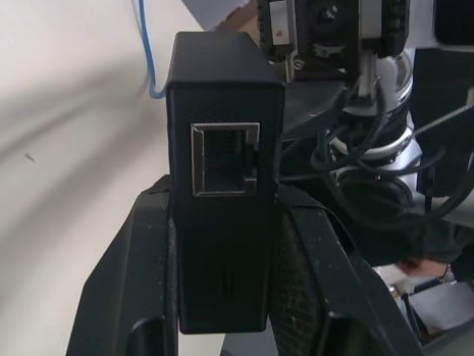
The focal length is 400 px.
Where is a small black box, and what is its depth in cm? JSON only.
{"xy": [223, 90], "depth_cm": 7.5}
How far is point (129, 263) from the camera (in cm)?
6.7
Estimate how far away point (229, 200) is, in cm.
7.9
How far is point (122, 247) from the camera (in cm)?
7.2
